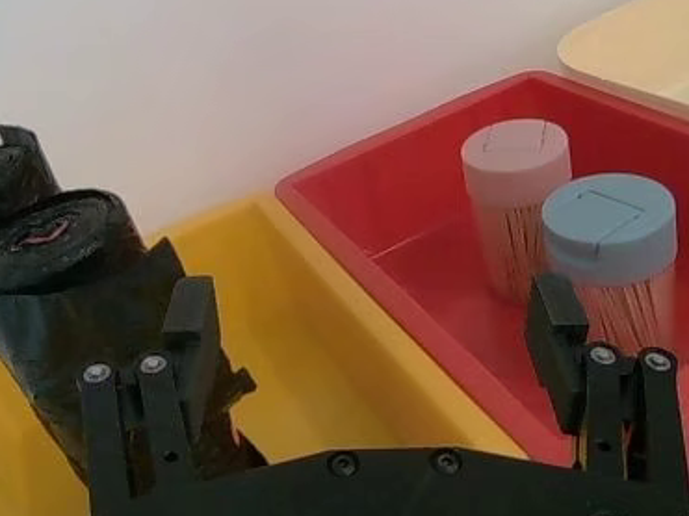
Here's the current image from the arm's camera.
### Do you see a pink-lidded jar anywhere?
yes

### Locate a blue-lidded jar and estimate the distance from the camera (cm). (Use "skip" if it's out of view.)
(610, 264), 28.0 centimeters

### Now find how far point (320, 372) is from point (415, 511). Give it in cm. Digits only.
27.0

